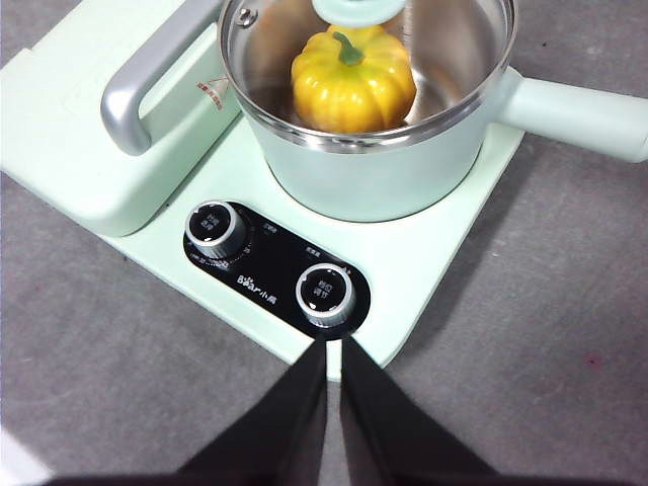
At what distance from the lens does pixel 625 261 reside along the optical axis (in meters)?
0.319

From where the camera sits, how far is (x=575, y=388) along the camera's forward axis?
11.47 inches

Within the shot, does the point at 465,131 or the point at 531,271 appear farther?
the point at 531,271

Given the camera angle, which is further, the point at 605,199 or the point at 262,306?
the point at 605,199

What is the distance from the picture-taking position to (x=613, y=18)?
0.407 m

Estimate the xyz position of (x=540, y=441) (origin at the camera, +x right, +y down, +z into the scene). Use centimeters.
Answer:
(12.8, 12.3, 28.2)

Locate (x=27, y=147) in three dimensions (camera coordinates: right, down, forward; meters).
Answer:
(-0.209, -0.065, 0.315)

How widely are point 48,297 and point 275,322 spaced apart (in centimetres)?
21.3

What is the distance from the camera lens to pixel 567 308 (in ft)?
1.022

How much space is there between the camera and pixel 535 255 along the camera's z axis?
330 mm

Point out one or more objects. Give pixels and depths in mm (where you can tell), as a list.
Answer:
- small steamer [385, 172]: 240 mm
- glass lid [446, 42]
- yellow-orange pumpkin [353, 80]: 281 mm

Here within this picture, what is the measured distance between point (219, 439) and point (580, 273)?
0.311 meters

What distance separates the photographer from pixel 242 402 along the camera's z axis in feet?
1.030

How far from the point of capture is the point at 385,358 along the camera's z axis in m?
0.259

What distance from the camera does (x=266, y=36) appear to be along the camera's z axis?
0.936 ft

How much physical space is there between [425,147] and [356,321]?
10.7 cm

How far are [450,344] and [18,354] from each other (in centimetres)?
32.2

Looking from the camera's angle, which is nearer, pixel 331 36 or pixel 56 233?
pixel 331 36
